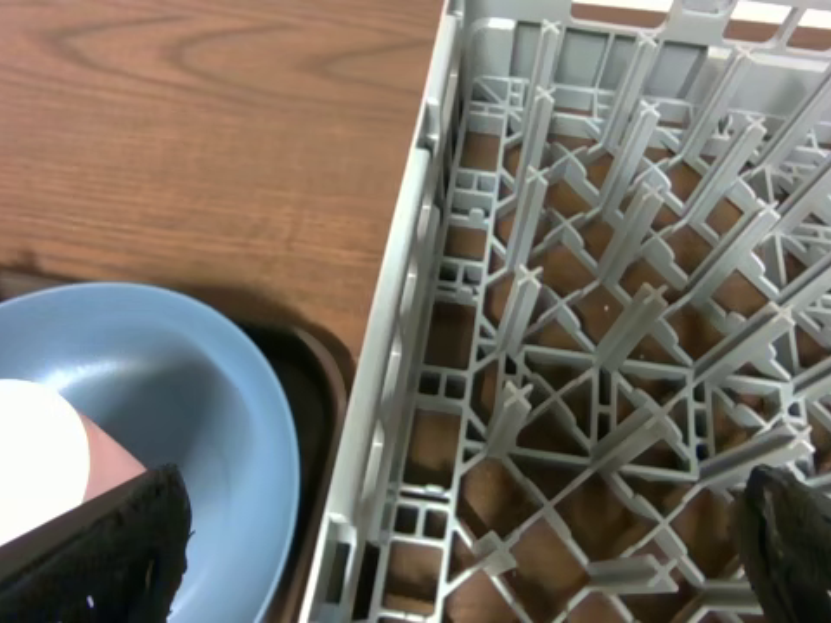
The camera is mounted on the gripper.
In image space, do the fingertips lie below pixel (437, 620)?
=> no
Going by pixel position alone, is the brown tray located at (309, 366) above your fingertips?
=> yes
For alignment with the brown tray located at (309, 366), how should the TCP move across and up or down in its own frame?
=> 0.079 m left, 0.080 m down
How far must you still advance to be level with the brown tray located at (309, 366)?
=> 0.187 m
